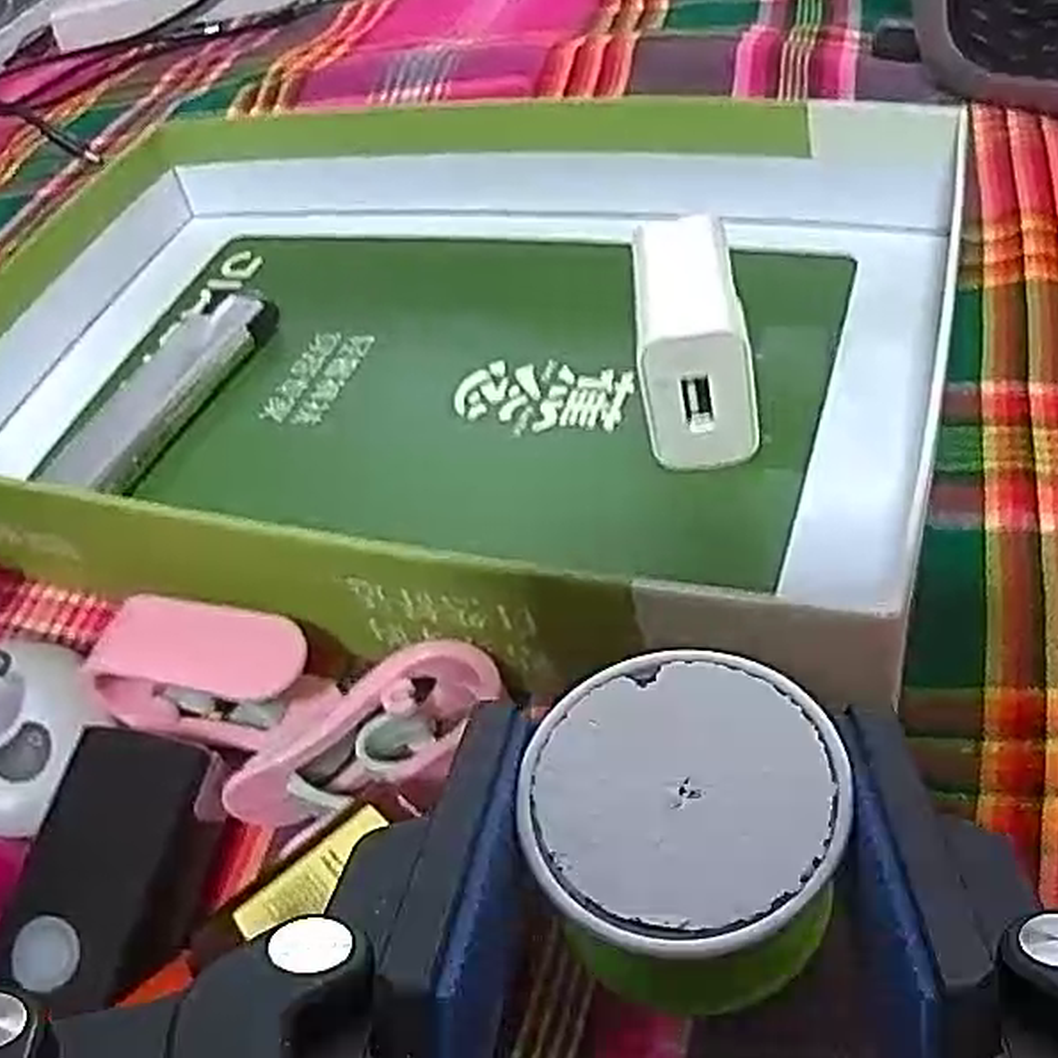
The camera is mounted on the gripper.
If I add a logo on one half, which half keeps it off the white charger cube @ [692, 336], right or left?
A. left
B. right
A
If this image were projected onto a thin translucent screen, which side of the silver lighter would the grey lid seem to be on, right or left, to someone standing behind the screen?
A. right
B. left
B
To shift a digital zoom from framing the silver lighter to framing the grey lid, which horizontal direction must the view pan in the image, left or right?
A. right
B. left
A
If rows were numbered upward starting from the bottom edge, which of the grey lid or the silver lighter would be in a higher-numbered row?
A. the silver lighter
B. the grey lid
A
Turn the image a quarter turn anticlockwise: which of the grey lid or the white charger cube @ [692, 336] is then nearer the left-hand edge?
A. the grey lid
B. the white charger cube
B
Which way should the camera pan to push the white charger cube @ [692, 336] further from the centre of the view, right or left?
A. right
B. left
B
